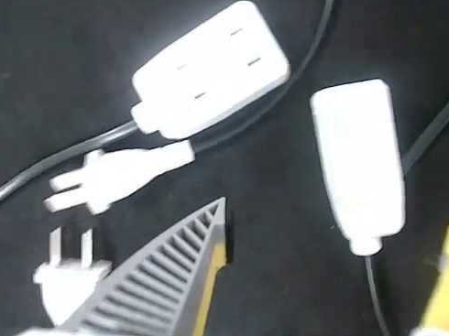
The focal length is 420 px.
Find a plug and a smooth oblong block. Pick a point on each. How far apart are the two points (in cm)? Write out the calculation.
Plug: pixel (119, 175), depth ≈ 15.2 cm
Smooth oblong block: pixel (357, 157), depth ≈ 13.6 cm
Gap across the image ≈ 8.3 cm
Depth gap = 15.2 - 13.6 = 1.6 cm
Total distance = sqrt(gap across the image^2 + depth gap^2) = sqrt(8.3^2 + 1.6^2) = 8.5 cm
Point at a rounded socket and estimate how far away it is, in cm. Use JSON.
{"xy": [211, 70], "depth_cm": 14.0}
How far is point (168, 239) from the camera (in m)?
0.107
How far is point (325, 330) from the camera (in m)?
0.156
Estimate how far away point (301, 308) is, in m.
0.157
